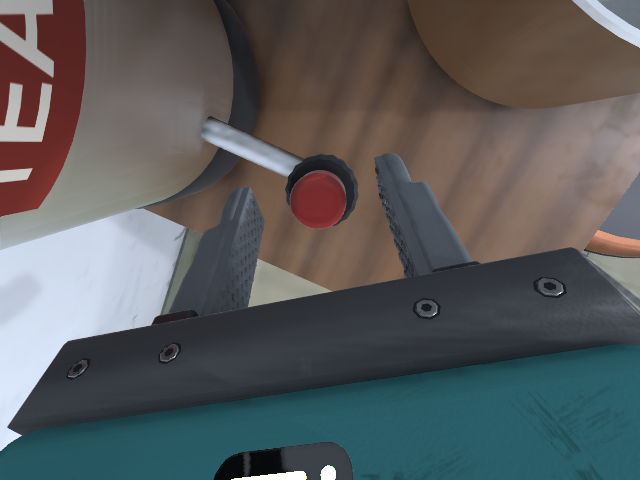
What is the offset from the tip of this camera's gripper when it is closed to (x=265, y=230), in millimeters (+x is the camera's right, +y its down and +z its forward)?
(-54, 13, 187)

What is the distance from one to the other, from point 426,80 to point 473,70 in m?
0.065

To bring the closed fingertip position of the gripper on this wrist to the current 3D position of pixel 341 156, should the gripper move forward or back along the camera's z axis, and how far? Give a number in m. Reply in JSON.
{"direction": "forward", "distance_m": 0.161}

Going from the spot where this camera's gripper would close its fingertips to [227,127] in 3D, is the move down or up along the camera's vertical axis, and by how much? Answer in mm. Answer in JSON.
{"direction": "up", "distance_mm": 49}

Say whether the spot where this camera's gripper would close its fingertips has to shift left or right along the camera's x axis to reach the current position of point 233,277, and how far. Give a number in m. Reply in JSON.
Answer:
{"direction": "left", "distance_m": 0.027}

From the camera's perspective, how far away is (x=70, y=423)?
2.39 inches

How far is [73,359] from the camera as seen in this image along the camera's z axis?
7.1 centimetres

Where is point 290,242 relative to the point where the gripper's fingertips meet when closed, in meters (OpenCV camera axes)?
(-0.029, 0.025, 0.188)

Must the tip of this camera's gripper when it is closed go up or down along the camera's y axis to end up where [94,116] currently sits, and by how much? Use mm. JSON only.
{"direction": "up", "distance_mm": 22}

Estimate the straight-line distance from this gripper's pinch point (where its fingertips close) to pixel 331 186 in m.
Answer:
0.013

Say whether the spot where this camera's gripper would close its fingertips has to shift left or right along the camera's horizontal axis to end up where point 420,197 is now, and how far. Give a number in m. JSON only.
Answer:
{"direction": "right", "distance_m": 0.035}

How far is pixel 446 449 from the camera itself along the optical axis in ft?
0.135

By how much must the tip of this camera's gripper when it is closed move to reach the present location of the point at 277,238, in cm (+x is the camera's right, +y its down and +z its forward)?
(-4.2, 2.1, 18.8)

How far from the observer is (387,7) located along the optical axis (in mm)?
276

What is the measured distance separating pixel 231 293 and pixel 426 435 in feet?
0.251

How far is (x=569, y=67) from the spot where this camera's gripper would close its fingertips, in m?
0.141

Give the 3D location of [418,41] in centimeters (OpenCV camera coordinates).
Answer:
(8.4, -16.9, 28.1)

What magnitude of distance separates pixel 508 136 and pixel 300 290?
0.918 metres

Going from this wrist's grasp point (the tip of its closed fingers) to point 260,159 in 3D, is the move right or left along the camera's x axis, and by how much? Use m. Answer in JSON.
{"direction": "left", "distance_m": 0.036}

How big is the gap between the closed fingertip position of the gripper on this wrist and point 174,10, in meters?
0.109
